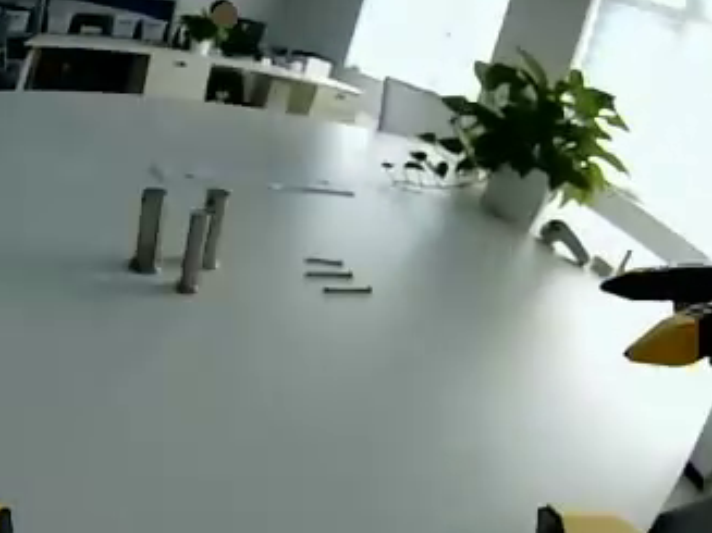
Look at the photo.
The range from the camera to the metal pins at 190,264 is thirty-two centimetres.
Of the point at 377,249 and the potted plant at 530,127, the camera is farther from the potted plant at 530,127.
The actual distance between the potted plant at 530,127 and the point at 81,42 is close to two hundred ninety-six centimetres.
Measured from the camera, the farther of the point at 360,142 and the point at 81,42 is the point at 81,42.
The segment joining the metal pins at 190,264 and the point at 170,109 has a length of seventy centimetres.
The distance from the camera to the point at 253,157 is seventy-one centimetres.
